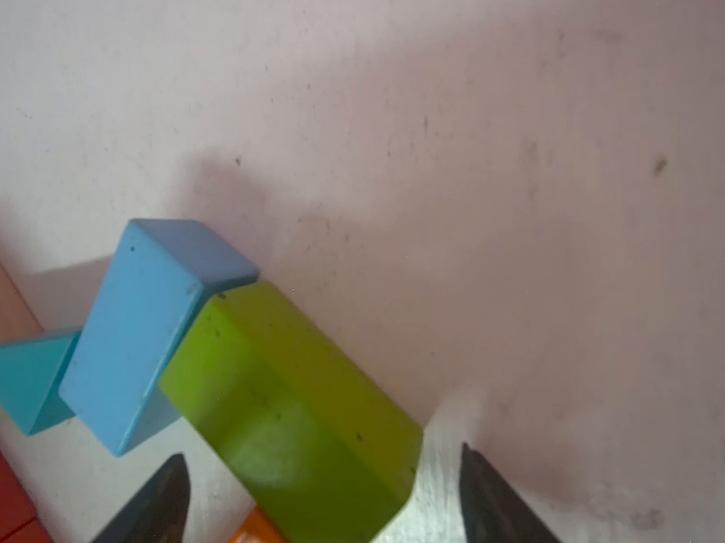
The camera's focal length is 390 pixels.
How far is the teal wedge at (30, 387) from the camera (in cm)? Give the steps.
True size ~ 2.7 cm
Edge pixels: (20, 340), (40, 431)
Size in the image = sqrt((40 - 20)**2 + (431 - 340)**2) = 93 px
Depth = focal length * true size / size in the image = 390 * 2.7 / 93 = 11.3 cm
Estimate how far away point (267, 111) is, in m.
0.12
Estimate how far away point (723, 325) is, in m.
0.09
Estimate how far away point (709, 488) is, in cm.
8.8
